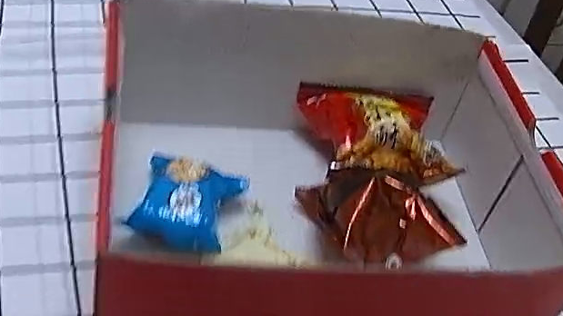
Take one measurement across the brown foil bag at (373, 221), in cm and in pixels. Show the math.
Real size ≈ 6.4 cm
Endpoints: (341, 251), (415, 185)
Size in the image = √((415 − 341)² + (251 − 185)²) = 99 px
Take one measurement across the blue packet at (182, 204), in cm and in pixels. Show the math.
Real size ≈ 5.1 cm
Endpoints: (145, 188), (219, 220)
Size in the image = √((219 − 145)² + (220 − 188)²) = 81 px
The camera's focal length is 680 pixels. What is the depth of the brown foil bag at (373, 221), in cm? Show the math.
Distance = focal length × real size / size in the image = 680 × 6.4 / 99 = 44.0 cm
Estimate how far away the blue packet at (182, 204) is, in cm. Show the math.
Distance = focal length × real size / size in the image = 680 × 5.1 / 81 = 42.8 cm
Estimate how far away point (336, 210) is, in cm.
43.2
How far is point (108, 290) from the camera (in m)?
0.31
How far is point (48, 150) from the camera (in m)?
0.48
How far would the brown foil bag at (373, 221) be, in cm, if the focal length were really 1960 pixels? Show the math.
Distance = focal length × real size / size in the image = 1960 × 6.4 / 99 = 126.7 cm
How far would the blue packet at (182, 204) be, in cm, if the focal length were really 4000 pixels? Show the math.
Distance = focal length × real size / size in the image = 4000 × 5.1 / 81 = 251.9 cm
